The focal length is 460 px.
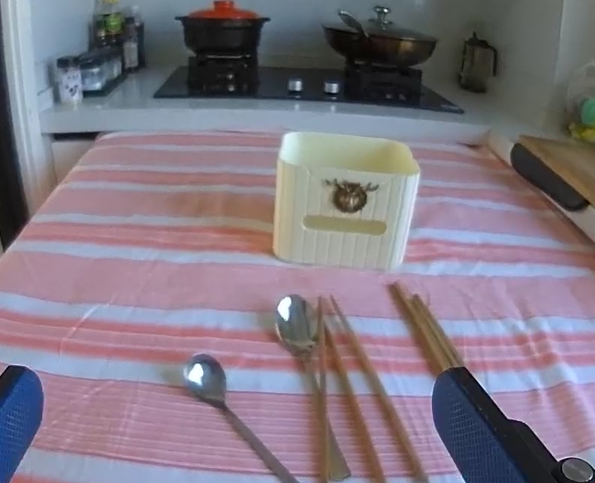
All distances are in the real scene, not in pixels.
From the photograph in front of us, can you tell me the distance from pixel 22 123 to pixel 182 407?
0.780 meters

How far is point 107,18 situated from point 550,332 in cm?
131.9

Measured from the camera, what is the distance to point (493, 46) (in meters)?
1.318

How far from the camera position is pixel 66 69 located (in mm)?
896

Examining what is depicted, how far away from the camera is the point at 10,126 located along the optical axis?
819 mm

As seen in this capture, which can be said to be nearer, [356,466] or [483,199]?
[356,466]

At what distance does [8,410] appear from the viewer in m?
0.082

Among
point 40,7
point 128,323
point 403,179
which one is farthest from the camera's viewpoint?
point 40,7

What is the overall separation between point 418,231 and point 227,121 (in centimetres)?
49.4

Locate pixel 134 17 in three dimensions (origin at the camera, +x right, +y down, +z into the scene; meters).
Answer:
(-0.475, -0.680, 1.220)

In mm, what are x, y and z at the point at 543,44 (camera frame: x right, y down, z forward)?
(688, -524, 1057)

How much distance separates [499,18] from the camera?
1259 mm

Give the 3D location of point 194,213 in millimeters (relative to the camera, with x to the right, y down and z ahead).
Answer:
(-143, -39, 636)

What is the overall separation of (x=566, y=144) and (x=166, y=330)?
89.4 cm

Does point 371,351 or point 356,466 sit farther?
point 371,351

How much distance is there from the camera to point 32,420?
9.3 centimetres

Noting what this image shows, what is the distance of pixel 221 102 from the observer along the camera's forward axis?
974 mm

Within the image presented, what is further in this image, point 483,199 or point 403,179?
point 483,199

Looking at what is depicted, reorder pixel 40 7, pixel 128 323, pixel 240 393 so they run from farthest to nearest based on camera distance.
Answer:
1. pixel 40 7
2. pixel 128 323
3. pixel 240 393

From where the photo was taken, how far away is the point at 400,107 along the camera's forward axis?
104.4cm

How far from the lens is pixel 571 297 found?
529mm

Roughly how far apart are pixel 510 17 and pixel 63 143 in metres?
1.306

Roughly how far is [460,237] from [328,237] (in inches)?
8.78
